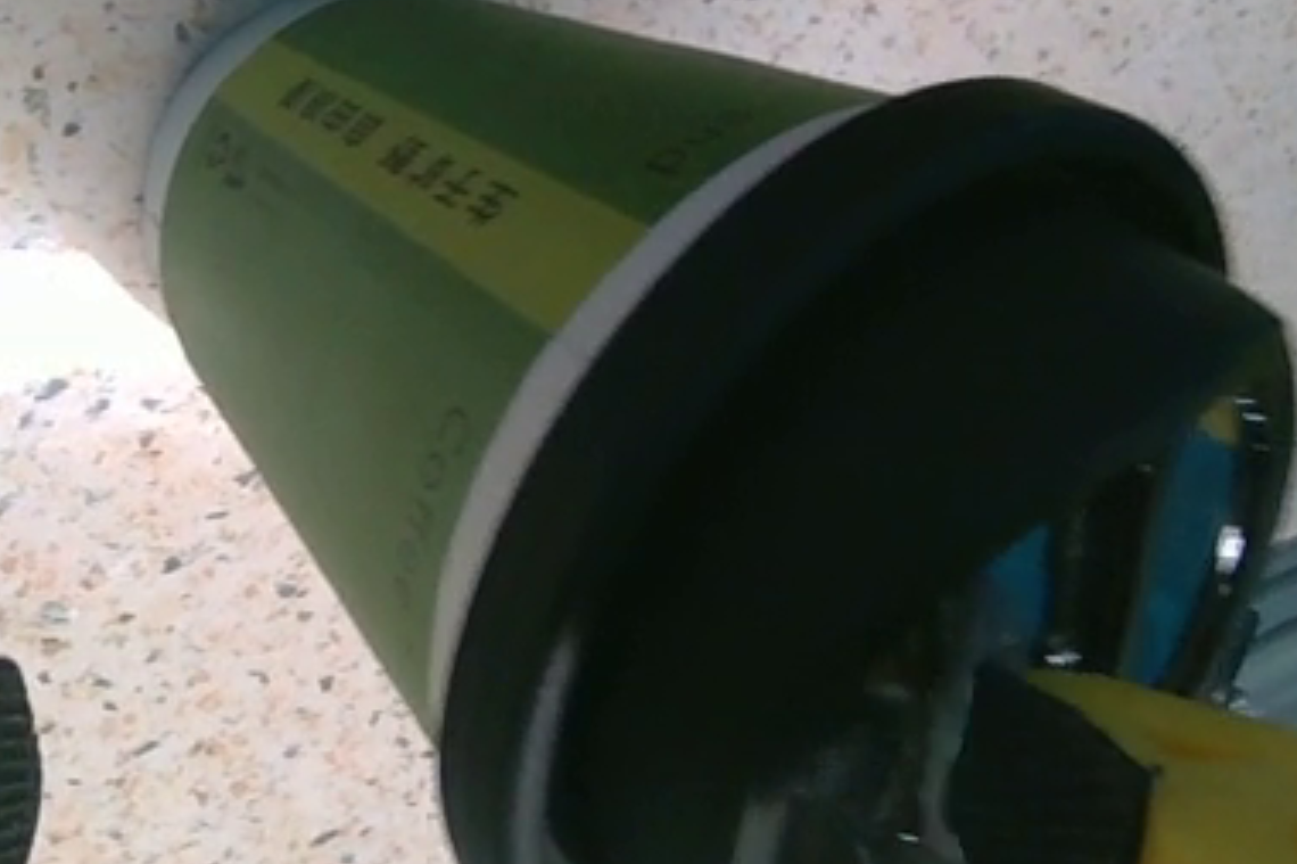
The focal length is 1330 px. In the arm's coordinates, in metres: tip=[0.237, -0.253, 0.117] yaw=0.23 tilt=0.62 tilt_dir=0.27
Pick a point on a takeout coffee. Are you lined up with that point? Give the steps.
Takeout coffee: at (380, 315)
Where the gripper would land if it went straight down: (499, 732)
Offset right in the image ≈ 0.011 m (measured parallel to the ground, though from here the point appears left of the landing spot)
Offset up in the image ≈ 0.016 m
Image right, in the arm's axes = (cos(yaw), sin(yaw)) = (cos(0.23), sin(0.23)) = (0.974, 0.228)
Image up, in the arm's axes = (-sin(yaw), cos(yaw)) = (-0.228, 0.974)
Move = offset right × image right + offset up × image up = 0.011 × (0.974, 0.228) + 0.016 × (-0.228, 0.974) = (0.007, 0.018) m
New position = tip + move = (0.237, -0.253) + (0.007, 0.018) = (0.244, -0.235) m
Length of the move = √(0.007² + 0.018²) = 0.019 m
Lined up (within 0.02 m)? 0.019 < 0.02, so yes
